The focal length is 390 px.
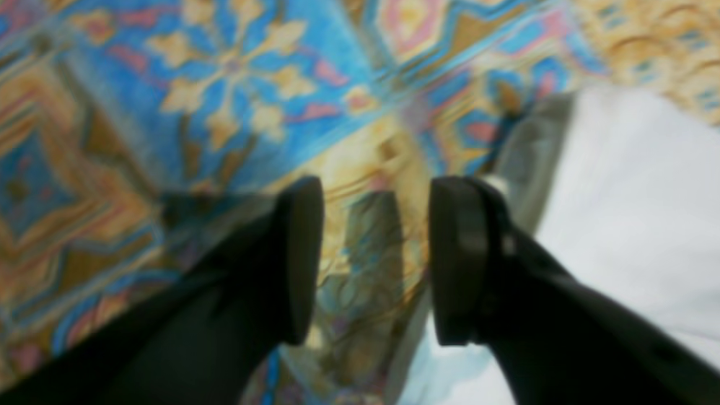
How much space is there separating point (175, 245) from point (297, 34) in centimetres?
9.6

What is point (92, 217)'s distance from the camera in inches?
6.27

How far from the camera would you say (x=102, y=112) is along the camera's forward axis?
15.7 centimetres

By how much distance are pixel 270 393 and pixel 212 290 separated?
0.116 metres

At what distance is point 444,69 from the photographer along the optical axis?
16.2cm

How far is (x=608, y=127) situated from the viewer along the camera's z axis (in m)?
0.134

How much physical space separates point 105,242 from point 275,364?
0.083 m

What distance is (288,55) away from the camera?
0.158 metres

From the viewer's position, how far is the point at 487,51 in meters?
0.163

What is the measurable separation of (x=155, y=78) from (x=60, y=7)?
4.1cm

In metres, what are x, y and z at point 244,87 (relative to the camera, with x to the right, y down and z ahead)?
(-0.044, -0.044, 0.158)

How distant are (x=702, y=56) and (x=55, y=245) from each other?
0.939 ft

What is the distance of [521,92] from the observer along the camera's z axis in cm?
16.4

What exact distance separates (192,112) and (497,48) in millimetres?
125

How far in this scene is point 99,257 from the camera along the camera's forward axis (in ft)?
0.526

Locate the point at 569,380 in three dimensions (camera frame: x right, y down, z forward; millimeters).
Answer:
(38, 32, 66)

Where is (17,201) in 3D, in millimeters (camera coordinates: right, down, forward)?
(-130, 0, 158)

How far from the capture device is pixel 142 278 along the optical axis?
0.161 m
